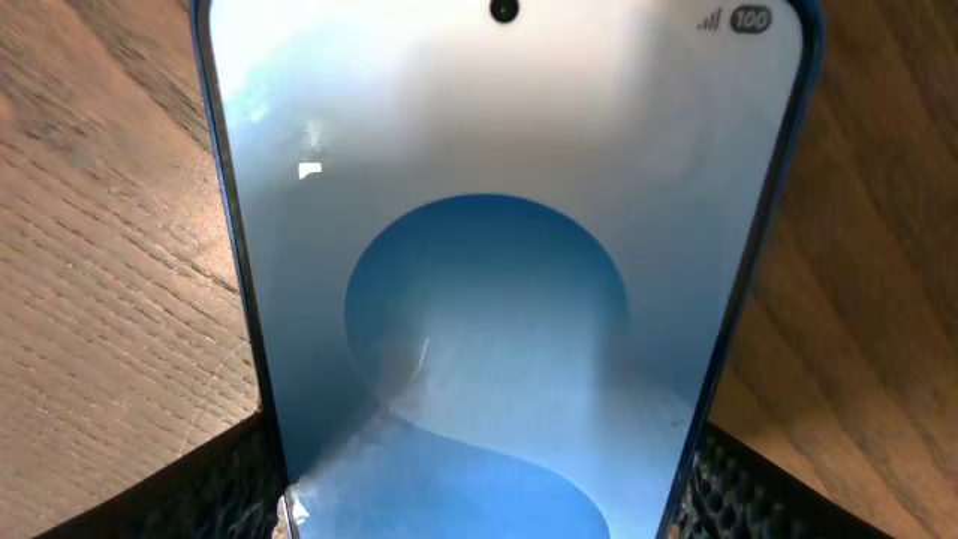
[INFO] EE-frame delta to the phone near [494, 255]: 0.3 cm right / 4.2 cm up / 0.4 cm back
